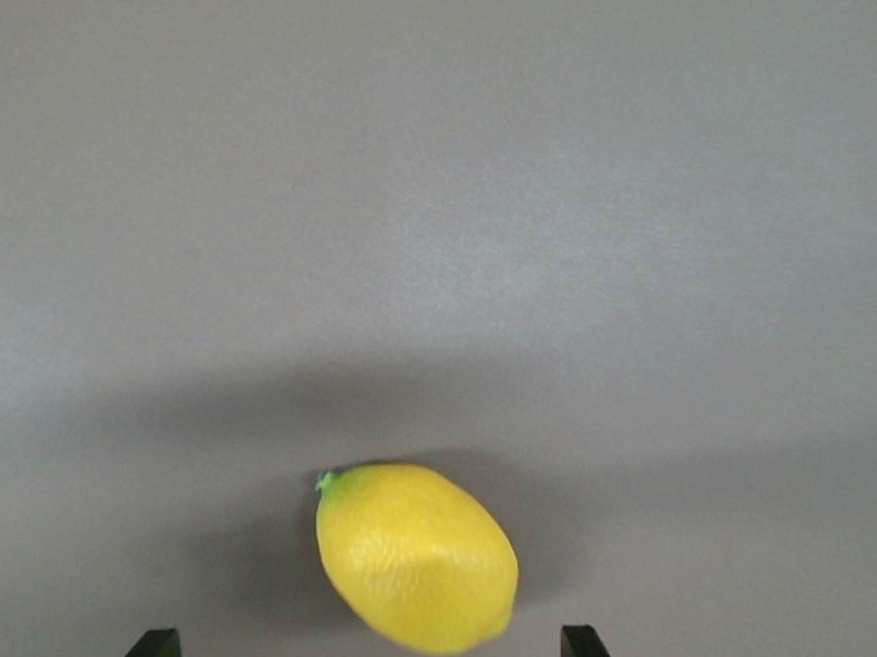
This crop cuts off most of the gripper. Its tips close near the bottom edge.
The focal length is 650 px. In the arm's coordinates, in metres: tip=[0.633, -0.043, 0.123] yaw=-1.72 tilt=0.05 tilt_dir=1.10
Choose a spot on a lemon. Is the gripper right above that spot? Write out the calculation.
Lemon: pixel (416, 556)
Where the gripper would land: (394, 542)
Error right in the picture ≈ 0.009 m
Error up in the picture ≈ -0.005 m
Picture right, in the arm's axes = (cos(yaw), sin(yaw)) = (cos(-1.72), sin(-1.72)) = (-0.149, -0.989)
Picture up, in the arm's axes = (-sin(yaw), cos(yaw)) = (0.989, -0.149)
Move = error right × picture right + error up × picture up = 0.009 × (-0.149, -0.989) + (-0.005) × (0.989, -0.149) = (-0.006, -0.008) m
New position = tip + move = (0.633, -0.043) + (-0.006, -0.008) = (0.627, -0.051) m
Distance to move = √((-0.006)² + (-0.008)²) = 0.010 m
Lined up (within 0.02 m)? 0.010 < 0.02, so yes
